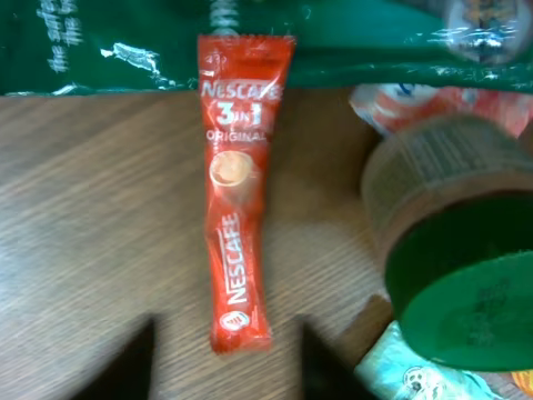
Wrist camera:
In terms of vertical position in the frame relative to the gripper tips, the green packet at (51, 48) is further up.
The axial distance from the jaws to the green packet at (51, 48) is 8.4 centimeters.
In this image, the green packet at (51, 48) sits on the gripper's left.
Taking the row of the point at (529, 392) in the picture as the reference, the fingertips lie above it.
